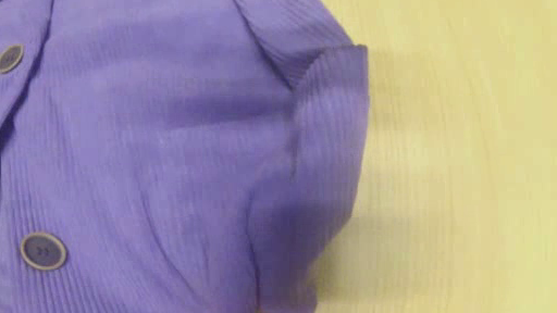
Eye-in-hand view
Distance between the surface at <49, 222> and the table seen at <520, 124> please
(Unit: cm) As the crow flies, the surface at <49, 222> to the table seen at <520, 124> is 25.3 cm.
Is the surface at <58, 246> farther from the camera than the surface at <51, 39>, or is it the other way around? Out of the surface at <58, 246> and the surface at <51, 39>, the one further from the camera is the surface at <51, 39>.
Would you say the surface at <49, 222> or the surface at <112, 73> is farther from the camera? Between the surface at <49, 222> and the surface at <112, 73>, the more distant from the lens is the surface at <112, 73>.
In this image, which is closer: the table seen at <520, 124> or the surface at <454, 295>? Between the surface at <454, 295> and the table seen at <520, 124>, the nearer to the camera turns out to be the surface at <454, 295>.
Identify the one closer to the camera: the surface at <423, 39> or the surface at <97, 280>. Between the surface at <423, 39> and the surface at <97, 280>, the one more in the foreground is the surface at <97, 280>.
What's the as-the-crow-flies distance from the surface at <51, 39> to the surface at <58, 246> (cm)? In the real scene, the surface at <51, 39> and the surface at <58, 246> are separated by 13.7 cm, point to point.
